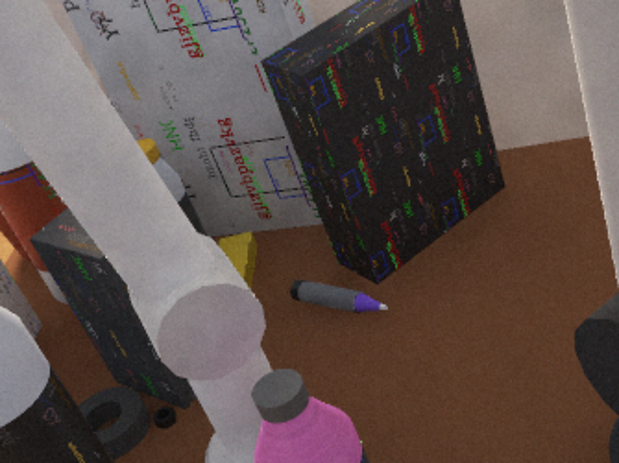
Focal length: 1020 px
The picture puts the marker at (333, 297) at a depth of 858 millimeters.
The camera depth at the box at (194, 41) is 887 millimeters.
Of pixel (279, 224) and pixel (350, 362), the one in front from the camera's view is pixel (350, 362).
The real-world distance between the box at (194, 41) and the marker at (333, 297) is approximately 249 millimeters.
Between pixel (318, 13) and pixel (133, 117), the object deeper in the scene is pixel (318, 13).
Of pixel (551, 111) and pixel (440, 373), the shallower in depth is pixel (440, 373).
